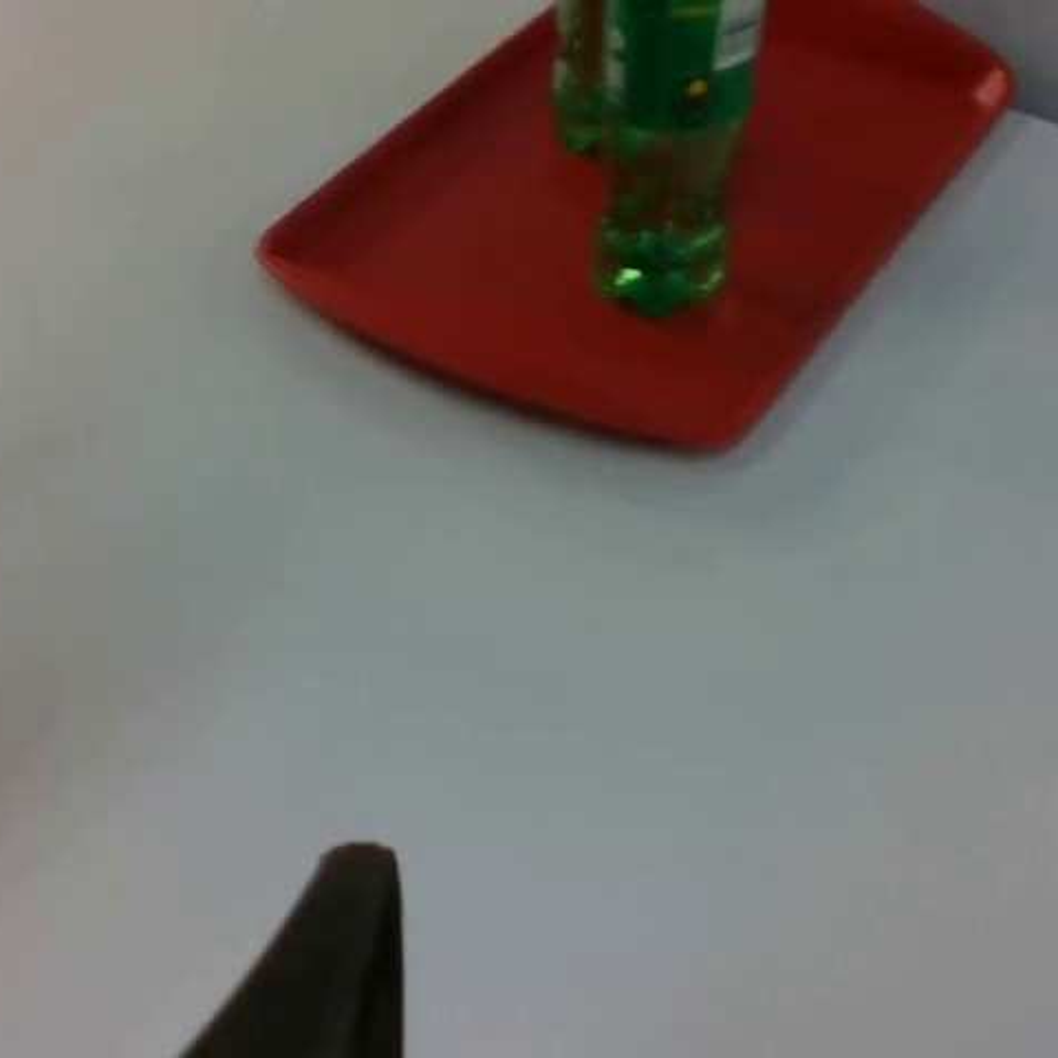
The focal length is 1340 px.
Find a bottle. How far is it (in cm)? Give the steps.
Pixel: (677, 54)
Edges: (608, 154), (733, 159)
Apparent size = √((733 − 608)² + (159 − 154)²) = 125 px
True size ≈ 5.2 cm
Distance from the camera = focal length × true size ÷ apparent size = 1340 × 5.2 ÷ 125 = 55.7 cm
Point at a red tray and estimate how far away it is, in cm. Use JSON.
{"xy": [444, 247], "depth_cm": 64.7}
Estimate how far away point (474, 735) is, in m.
0.47
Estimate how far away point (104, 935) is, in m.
0.43
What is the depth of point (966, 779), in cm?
44.7
